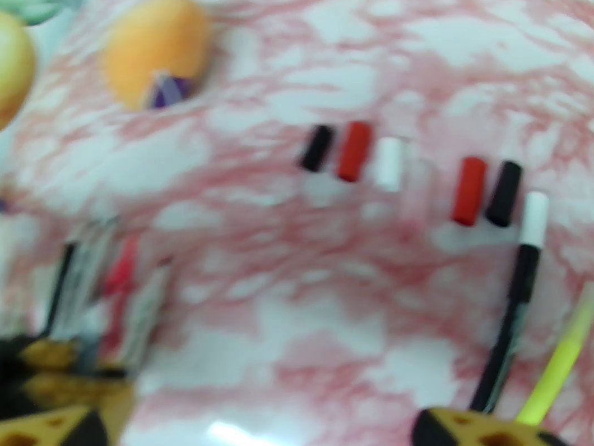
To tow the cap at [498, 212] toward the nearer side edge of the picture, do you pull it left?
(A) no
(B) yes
A
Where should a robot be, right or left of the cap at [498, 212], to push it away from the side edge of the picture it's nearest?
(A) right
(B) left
A
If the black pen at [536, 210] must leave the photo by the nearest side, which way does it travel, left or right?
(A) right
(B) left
A
